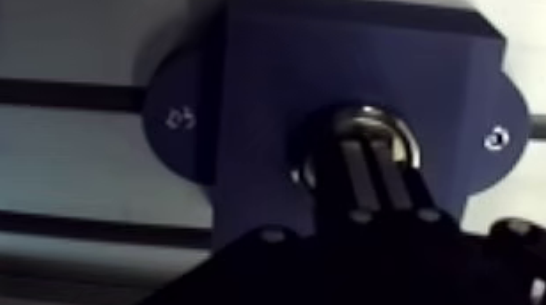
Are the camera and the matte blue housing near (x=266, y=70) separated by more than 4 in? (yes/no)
Yes
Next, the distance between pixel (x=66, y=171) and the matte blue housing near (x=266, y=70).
Approximately 3 in
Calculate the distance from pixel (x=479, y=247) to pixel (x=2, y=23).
Approximately 6 in
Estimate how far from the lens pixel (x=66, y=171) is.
Approximately 8 in
